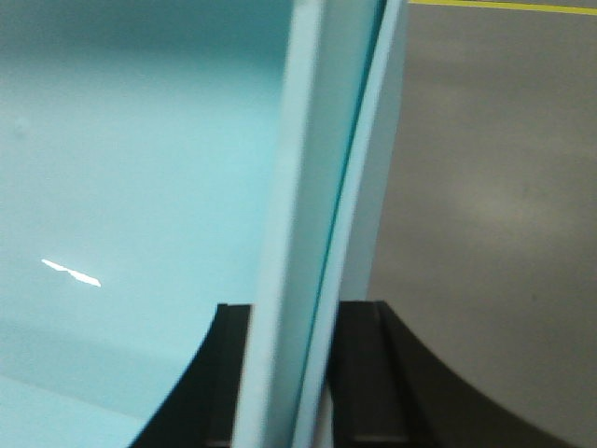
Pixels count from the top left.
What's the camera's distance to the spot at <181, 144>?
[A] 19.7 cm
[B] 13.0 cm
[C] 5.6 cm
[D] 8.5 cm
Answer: [A] 19.7 cm
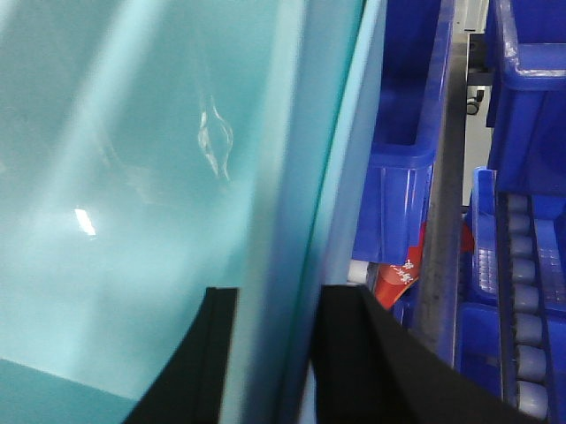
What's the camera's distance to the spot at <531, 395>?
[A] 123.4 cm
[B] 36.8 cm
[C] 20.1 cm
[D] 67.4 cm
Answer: [B] 36.8 cm
